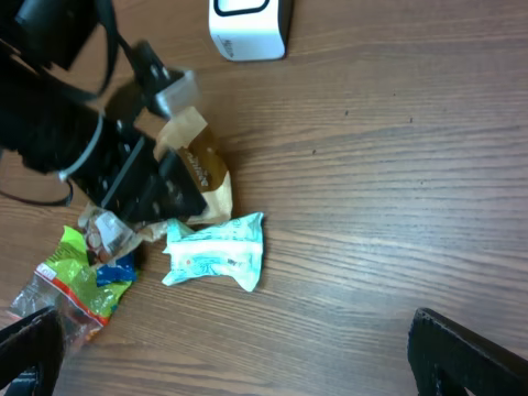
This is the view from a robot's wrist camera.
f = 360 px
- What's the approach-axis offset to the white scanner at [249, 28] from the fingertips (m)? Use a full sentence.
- Along where the gripper points, the separation between its tips and the white scanner at [249, 28] is 0.383 m.
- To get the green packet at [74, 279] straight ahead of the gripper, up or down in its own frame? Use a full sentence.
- In the gripper's frame, pointing straight at the green packet at [74, 279] requires the gripper to move down.
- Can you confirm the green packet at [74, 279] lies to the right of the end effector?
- No.
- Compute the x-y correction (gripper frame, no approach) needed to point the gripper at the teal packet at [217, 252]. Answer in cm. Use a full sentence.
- To center the teal packet at [217, 252] on the tool axis, the gripper moves 2.1 cm to the left and 15.4 cm down.
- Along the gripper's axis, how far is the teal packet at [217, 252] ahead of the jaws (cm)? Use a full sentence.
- The gripper's remaining advance to be level with the teal packet at [217, 252] is 27.0 cm.
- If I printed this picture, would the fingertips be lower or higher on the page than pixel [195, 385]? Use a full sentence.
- In the picture, the fingertips appear higher than pixel [195, 385].
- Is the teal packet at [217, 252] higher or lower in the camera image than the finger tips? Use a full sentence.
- The teal packet at [217, 252] is higher in the camera image.
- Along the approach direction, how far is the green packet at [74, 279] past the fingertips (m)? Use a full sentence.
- The fingertips would draw even with the green packet at [74, 279] after a forward move of 0.308 m.
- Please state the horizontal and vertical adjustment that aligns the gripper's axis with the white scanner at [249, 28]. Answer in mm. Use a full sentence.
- The alignment correction needed for the white scanner at [249, 28] in the gripper frame is 14 mm to the right and 78 mm up.
